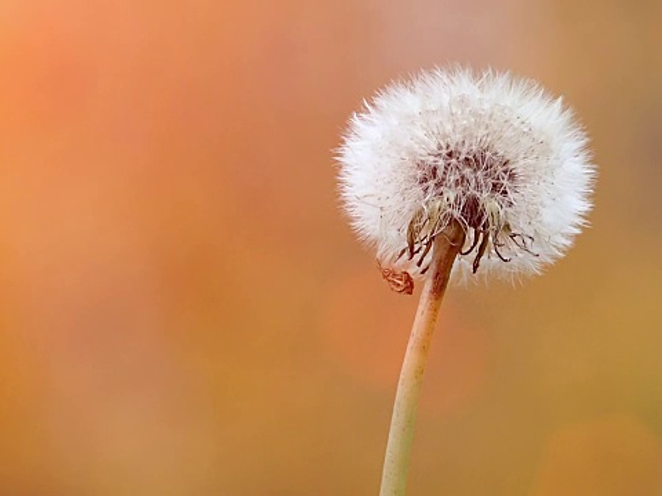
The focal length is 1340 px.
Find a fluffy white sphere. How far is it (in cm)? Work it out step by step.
Position in the image: (465, 172)
Opposite edges: (341, 167), (592, 178)
Apparent size = √((592 - 341)² + (178 - 167)²) = 251 px
Real size ≈ 4.2 cm
Distance = focal length × real size / apparent size = 1340 × 4.2 / 251 = 22.4 cm
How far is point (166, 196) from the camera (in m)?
0.28
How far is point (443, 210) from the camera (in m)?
0.22
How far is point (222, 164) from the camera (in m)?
0.28
